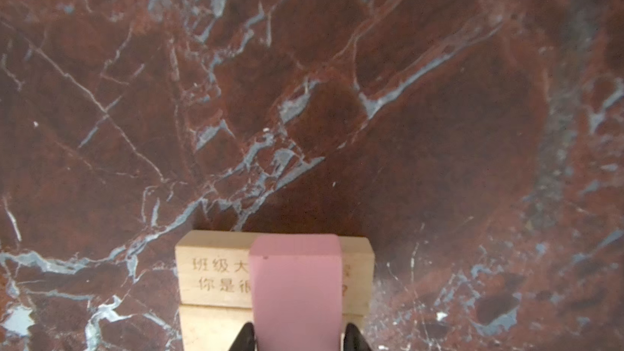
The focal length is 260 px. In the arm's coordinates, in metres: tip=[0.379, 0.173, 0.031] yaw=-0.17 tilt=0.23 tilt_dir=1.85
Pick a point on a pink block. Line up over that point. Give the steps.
Pink block: at (296, 266)
Spot straight below the gripper: (293, 335)
Error right in the image ≈ 0.002 m
Error up in the image ≈ 0.032 m
Image right, in the arm's axes = (cos(yaw), sin(yaw)) = (cos(-0.17), sin(-0.17)) = (0.986, -0.169)
Image up, in the arm's axes = (-sin(yaw), cos(yaw)) = (0.169, 0.986)
Move = error right · image right + error up · image up = 0.002 · (0.986, -0.169) + 0.032 · (0.169, 0.986) = (0.007, 0.031) m
Target = tip + move = (0.379, 0.173) + (0.007, 0.031) = (0.386, 0.204) m
Length of the move = √(0.007² + 0.031²) = 0.032 m
Lined up to begin with (within 0.02 m)? 0.032 ≥ 0.02, so no
